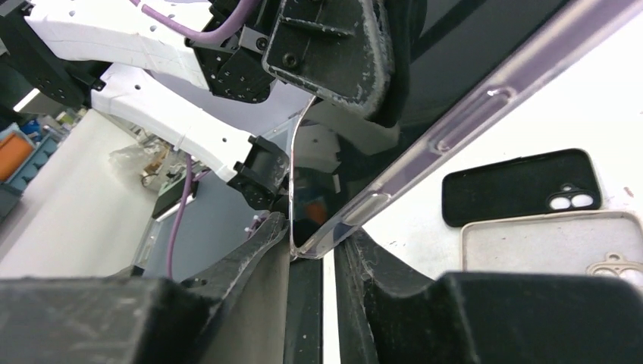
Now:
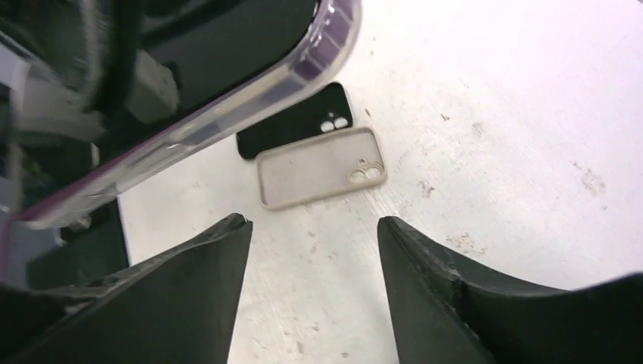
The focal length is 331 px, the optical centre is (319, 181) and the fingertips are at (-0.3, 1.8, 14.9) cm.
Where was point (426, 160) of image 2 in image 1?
out of view
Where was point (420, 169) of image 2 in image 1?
out of view
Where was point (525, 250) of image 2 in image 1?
out of view
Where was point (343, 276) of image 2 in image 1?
out of view
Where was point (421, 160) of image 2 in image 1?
out of view
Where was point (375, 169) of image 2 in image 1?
[637, 272]
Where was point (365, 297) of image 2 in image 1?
out of view
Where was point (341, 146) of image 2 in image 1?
[581, 232]
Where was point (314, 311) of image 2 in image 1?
out of view
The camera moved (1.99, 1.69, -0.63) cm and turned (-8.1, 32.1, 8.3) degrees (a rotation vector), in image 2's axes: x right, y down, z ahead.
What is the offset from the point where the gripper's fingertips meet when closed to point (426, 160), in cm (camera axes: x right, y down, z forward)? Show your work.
Match in image 1: out of view, so can't triangulate
Depth by eye ≈ 37.2 cm
Right of the camera = (x − centre x) × depth ÷ focal length = (426 − 319) × 37.2 ÷ 331 = 12.0 cm
Down from the camera = (y − centre y) × depth ÷ focal length = (160 − 181) × 37.2 ÷ 331 = -2.4 cm
Offset = (right, down, depth) − fingertips = (12.0, -2.4, 37.2) − (-0.3, 1.8, 14.9) = (12.3, -4.2, 22.3) cm
Between the fingers? no
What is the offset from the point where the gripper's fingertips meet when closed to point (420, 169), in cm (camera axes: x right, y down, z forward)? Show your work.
Match in image 1: out of view, so can't triangulate
Depth by eye ≈ 36.9 cm
Right of the camera = (x − centre x) × depth ÷ focal length = (420 − 319) × 36.9 ÷ 331 = 11.3 cm
Down from the camera = (y − centre y) × depth ÷ focal length = (169 − 181) × 36.9 ÷ 331 = -1.3 cm
Offset = (right, down, depth) − fingertips = (11.3, -1.3, 36.9) − (-0.3, 1.8, 14.9) = (11.6, -3.1, 22.0) cm
Between the fingers? no
